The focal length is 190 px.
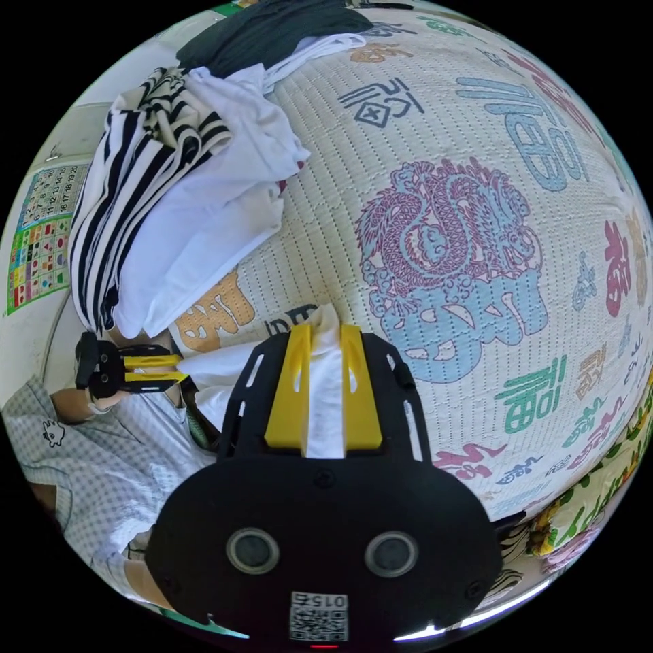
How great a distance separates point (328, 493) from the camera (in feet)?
0.13

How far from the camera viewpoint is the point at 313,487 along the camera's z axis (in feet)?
0.14

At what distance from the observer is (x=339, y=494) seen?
0.04 m

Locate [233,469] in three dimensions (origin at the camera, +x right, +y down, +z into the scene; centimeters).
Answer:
(-2.7, 4.1, 4.4)

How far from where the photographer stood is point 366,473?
1.78 inches

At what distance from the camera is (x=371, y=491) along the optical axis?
0.04 meters

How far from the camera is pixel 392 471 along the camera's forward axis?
0.04 meters

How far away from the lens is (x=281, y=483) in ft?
0.14

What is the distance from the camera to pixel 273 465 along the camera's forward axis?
0.154 feet

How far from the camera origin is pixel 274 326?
0.17 m
